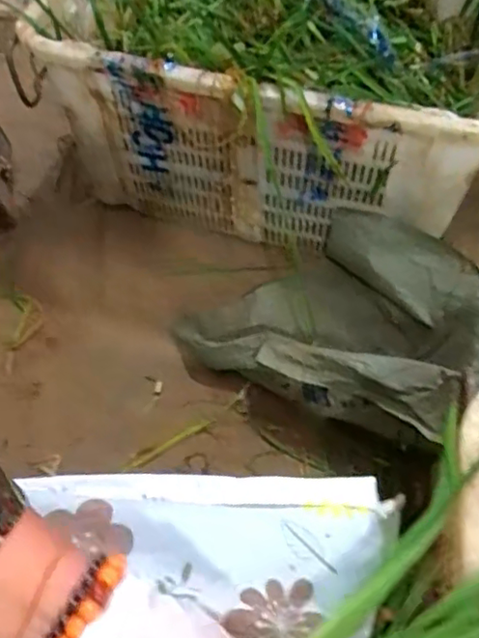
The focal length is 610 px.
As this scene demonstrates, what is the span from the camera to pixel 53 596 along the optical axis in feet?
0.935

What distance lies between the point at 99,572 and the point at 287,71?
2.115 feet

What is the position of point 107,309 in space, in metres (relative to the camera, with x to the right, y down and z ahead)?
(-0.221, -0.017, 1.021)

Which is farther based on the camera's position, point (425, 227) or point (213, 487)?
point (425, 227)

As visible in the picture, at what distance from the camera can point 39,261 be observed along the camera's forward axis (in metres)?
1.069

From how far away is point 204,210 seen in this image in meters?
1.056

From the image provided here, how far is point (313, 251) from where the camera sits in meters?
1.037

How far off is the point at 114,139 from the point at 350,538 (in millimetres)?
755

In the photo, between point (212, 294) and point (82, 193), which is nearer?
point (212, 294)

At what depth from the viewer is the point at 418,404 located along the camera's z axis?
725 millimetres

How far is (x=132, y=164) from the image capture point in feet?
3.316

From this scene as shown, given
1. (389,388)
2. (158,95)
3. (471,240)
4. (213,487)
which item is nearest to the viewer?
(213,487)

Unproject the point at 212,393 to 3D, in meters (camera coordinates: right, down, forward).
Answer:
(-0.039, 0.109, 0.918)

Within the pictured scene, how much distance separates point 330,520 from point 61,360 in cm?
64.7

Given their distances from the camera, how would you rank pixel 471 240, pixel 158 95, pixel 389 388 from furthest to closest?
pixel 471 240, pixel 158 95, pixel 389 388

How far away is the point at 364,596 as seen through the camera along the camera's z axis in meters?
0.363

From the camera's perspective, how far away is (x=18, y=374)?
0.943 meters

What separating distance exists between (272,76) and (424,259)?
376 mm

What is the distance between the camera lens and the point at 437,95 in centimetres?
99.2

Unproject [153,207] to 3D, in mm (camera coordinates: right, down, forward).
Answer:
(-159, -206, 1102)

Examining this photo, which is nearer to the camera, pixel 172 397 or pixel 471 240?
pixel 172 397

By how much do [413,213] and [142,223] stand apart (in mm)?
502

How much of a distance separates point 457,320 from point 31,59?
0.762 meters
